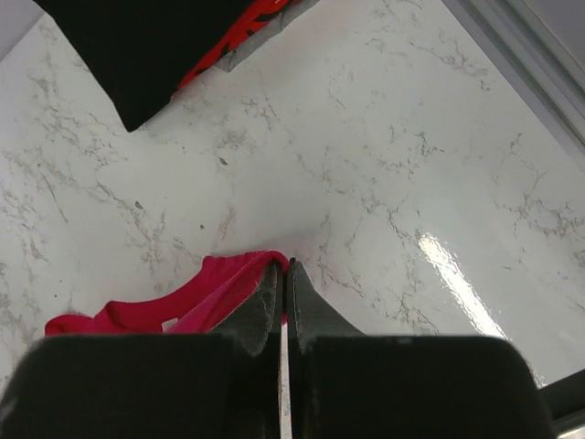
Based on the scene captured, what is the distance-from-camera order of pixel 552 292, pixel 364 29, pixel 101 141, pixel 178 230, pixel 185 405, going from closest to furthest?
1. pixel 185 405
2. pixel 552 292
3. pixel 364 29
4. pixel 178 230
5. pixel 101 141

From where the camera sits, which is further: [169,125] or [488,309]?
[169,125]

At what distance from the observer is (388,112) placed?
35.7 cm

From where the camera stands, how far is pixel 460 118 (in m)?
0.337

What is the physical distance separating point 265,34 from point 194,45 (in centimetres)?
9.1

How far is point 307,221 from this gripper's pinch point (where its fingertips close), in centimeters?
23.4

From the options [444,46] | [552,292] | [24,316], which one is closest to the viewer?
[552,292]

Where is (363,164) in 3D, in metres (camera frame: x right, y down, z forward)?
(0.074, -0.057, 0.364)

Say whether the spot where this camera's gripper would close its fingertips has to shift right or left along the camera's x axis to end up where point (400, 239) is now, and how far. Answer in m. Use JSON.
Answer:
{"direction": "right", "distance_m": 0.111}

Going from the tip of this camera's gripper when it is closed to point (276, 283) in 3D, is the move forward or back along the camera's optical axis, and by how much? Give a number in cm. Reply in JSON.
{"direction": "back", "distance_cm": 3.4}

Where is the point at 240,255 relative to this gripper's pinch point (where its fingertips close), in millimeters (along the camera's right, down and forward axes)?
(-54, 19, 252)

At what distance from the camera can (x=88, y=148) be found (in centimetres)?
47.2

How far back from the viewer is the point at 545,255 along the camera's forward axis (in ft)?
1.036

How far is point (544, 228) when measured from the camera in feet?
1.037

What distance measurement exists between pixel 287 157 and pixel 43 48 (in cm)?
40.1

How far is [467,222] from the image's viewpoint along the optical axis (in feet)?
1.098

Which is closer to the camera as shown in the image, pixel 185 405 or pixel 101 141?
pixel 185 405

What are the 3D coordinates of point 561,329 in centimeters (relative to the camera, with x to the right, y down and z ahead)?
(23.9, 9.6, 31.2)

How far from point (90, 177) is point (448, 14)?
459 mm

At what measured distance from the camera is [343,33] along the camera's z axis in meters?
0.371

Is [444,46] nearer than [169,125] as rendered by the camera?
Yes

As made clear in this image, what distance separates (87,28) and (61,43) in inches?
5.02

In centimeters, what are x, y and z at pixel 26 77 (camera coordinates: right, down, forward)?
(-37.8, -20.5, 50.7)

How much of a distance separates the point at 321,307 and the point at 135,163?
41.9 cm

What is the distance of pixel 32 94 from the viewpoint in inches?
19.81

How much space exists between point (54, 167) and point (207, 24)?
31.6 centimetres

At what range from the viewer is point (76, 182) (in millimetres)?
478
